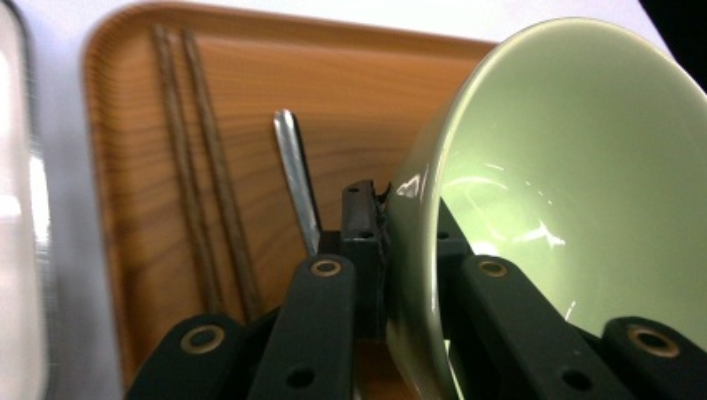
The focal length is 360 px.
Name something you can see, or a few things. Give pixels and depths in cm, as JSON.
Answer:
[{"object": "slim metal utensil handle", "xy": [295, 170], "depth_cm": 14.6}]

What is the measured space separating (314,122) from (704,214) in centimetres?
14.9

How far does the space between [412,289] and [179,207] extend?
87 millimetres

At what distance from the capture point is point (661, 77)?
110 mm

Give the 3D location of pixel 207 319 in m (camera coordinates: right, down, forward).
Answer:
(-0.025, 0.020, 0.062)

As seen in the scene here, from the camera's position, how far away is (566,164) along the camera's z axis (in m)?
0.162

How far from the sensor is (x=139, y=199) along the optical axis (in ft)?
0.381

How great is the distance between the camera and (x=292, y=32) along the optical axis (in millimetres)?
167

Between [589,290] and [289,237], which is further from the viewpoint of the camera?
[589,290]

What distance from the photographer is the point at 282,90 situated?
15.9 centimetres

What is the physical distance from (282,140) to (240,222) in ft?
0.128

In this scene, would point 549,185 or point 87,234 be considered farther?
point 549,185

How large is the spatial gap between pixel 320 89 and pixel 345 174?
0.044 m

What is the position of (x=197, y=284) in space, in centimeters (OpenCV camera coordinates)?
(-5.0, 2.7, 11.5)

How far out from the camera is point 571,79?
0.393 ft

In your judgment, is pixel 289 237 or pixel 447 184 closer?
pixel 289 237

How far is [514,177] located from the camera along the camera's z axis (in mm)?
168

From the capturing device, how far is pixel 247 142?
0.142 meters
